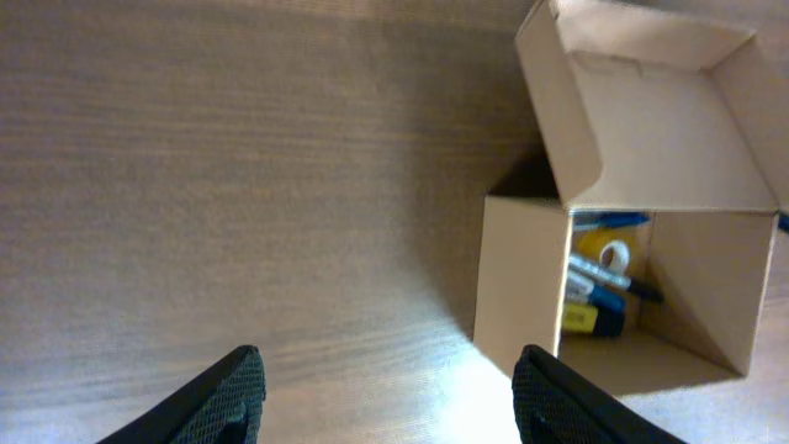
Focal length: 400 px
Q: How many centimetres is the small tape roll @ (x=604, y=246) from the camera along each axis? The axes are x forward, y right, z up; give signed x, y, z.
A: (37.5, 19.7, -2.2)
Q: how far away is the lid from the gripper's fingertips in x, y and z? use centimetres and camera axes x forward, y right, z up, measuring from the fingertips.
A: (20.3, 20.5, 10.1)
